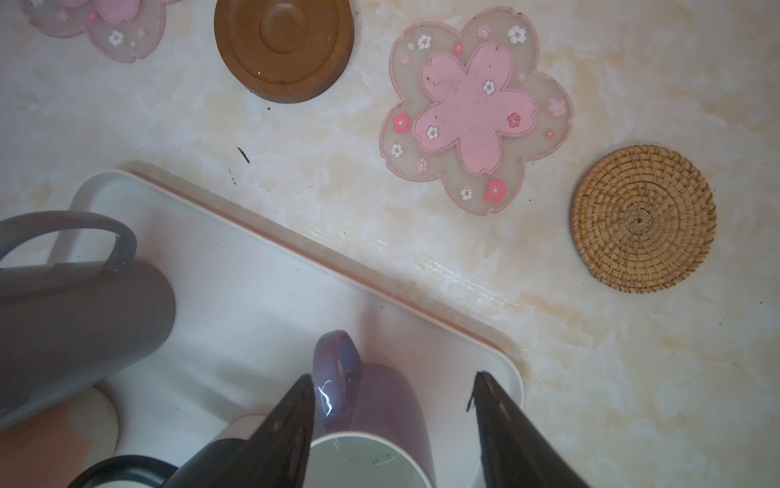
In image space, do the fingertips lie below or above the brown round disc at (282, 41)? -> In the image, the fingertips are below the brown round disc at (282, 41).
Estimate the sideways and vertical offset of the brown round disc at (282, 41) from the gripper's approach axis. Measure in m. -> It's 0.089 m to the left and 0.120 m up in the gripper's frame.
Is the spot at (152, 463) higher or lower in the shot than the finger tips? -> The spot at (152, 463) is lower in the shot.
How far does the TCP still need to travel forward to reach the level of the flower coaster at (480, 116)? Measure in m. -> 0.176 m.
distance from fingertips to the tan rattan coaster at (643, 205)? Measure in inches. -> I'd put it at 9.6 in.
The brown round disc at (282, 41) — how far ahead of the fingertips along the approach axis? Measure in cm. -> Approx. 19.6 cm.
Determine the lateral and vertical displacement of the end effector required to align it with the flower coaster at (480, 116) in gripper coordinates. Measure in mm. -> In the gripper's frame, pointing the fingers straight at the flower coaster at (480, 116) calls for a shift of 70 mm to the right and 70 mm up.
